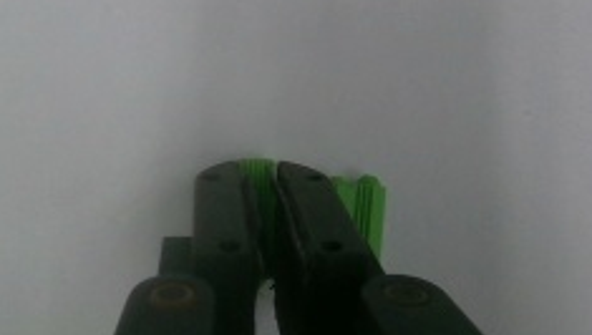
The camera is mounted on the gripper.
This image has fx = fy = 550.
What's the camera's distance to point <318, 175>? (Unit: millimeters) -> Roughly 95 millimeters from the viewpoint.
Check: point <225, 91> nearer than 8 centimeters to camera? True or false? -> False
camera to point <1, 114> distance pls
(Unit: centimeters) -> Close to 10.1 centimeters.
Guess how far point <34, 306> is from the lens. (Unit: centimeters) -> Roughly 10.1 centimeters.
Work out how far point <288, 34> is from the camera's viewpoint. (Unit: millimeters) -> Approximately 116 millimeters.
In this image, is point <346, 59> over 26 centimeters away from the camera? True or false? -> False
